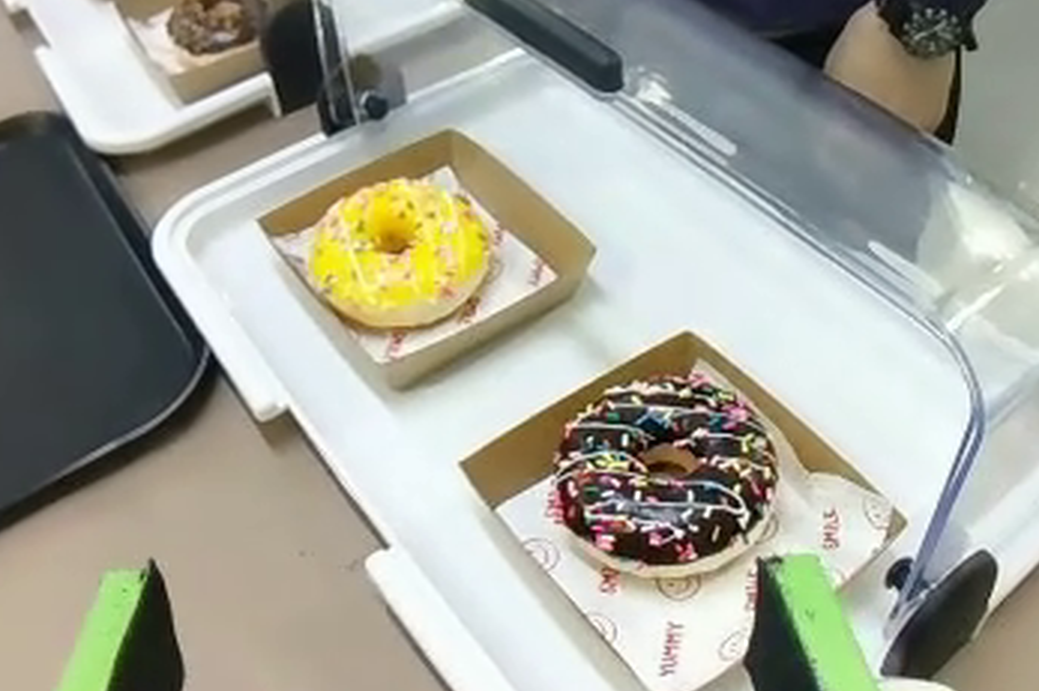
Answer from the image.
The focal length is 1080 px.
Q: gripper aperture needed for the yellow donut near x=399, y=252?
A) 9.1 centimeters
B) 19.5 centimeters
A: A) 9.1 centimeters
